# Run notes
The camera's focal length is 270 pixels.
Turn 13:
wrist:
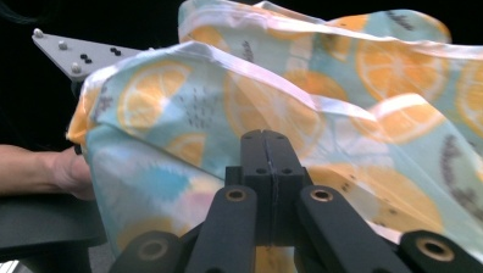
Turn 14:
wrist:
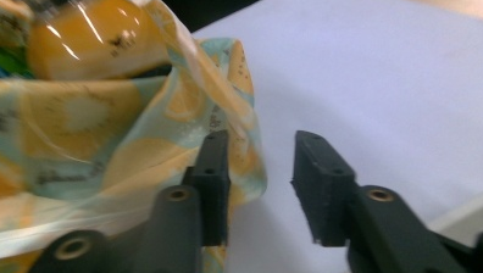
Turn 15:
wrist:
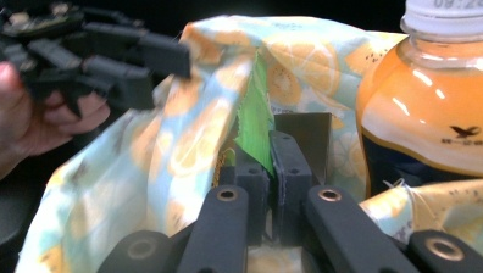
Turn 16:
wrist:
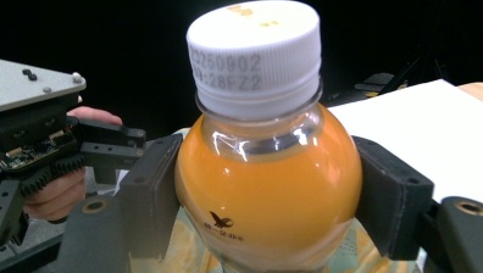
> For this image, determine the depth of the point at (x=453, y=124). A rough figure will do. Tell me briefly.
Looks like 33cm.
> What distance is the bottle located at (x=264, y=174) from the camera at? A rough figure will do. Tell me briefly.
Roughly 7cm from the viewpoint.
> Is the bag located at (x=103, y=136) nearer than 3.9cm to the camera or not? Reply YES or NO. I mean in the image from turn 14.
NO.
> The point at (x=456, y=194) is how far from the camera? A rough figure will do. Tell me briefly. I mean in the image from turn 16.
Looks like 26cm.
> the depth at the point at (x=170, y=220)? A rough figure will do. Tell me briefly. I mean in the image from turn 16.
Looks like 8cm.
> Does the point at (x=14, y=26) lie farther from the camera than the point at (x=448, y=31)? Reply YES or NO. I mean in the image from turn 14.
NO.
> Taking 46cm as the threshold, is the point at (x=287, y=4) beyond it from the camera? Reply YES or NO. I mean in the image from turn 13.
YES.
